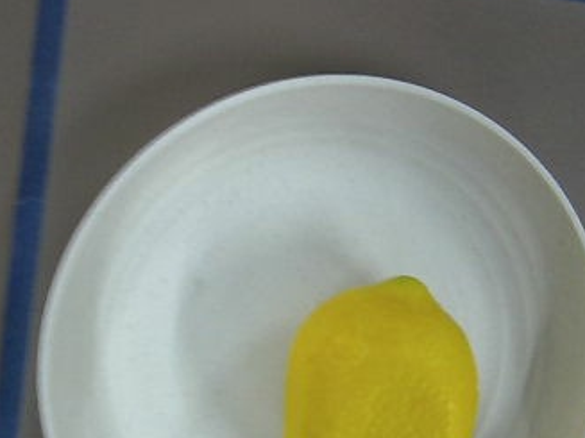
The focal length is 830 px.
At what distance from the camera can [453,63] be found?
1.038 feet

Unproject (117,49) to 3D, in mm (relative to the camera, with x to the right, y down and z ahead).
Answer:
(-61, -59, 291)

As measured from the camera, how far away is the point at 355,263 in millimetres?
310

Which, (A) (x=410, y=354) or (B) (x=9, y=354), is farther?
(B) (x=9, y=354)

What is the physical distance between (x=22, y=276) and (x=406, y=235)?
0.141 metres

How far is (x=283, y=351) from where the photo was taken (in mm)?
306

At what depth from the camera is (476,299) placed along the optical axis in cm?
32.0

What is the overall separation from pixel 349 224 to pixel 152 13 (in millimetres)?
102

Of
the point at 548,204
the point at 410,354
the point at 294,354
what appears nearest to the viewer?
the point at 410,354

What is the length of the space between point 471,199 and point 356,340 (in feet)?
0.262

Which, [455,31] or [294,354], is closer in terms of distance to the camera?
[294,354]

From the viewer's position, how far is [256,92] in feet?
0.897

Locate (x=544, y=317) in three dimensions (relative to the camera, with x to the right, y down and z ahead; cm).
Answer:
(9.3, 3.7, 31.9)

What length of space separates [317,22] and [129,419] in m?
0.157

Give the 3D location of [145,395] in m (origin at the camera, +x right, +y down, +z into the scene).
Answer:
(-0.053, 0.064, 0.295)

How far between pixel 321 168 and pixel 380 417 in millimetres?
93

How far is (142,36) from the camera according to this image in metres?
0.293

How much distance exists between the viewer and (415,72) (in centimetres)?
31.4

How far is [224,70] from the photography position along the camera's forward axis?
0.299 m

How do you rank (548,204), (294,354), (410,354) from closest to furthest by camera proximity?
1. (410,354)
2. (294,354)
3. (548,204)

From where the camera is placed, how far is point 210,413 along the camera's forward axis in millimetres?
302

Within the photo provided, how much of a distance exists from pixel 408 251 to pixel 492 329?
1.77 inches
